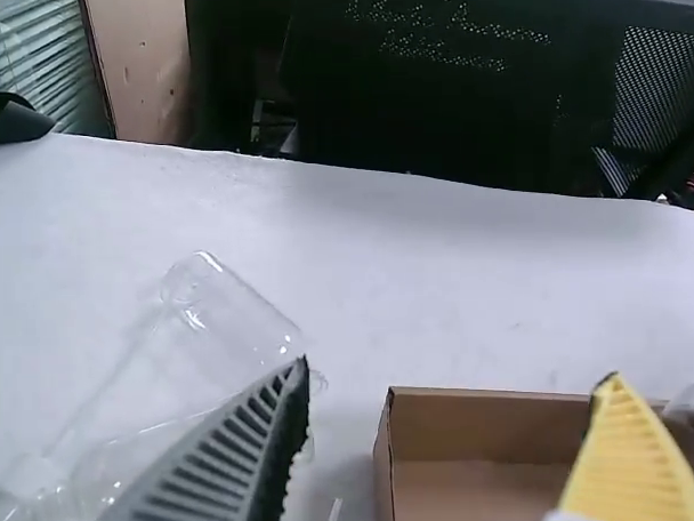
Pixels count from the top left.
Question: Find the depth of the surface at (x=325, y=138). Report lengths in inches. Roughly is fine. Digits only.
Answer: 23

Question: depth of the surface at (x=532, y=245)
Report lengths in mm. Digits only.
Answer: 407

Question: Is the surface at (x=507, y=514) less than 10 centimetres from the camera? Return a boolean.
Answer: False

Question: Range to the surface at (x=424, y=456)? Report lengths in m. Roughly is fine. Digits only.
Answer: 0.25

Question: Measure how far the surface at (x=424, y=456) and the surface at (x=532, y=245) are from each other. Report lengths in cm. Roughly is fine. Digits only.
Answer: 22

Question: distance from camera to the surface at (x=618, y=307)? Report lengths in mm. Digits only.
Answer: 361

